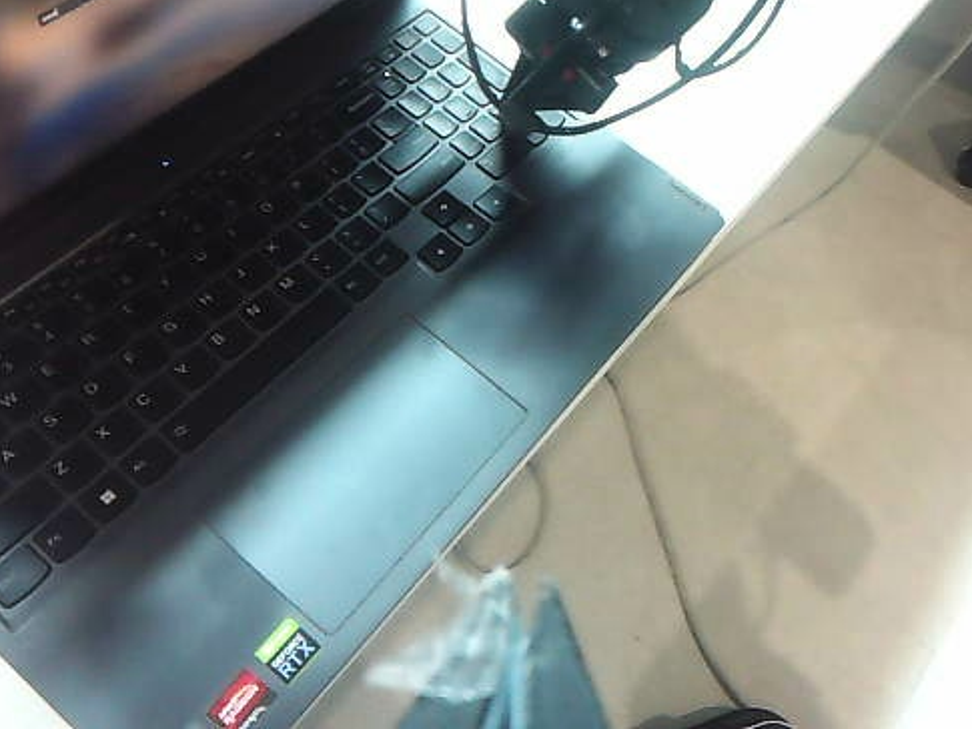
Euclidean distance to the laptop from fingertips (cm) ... 35.0
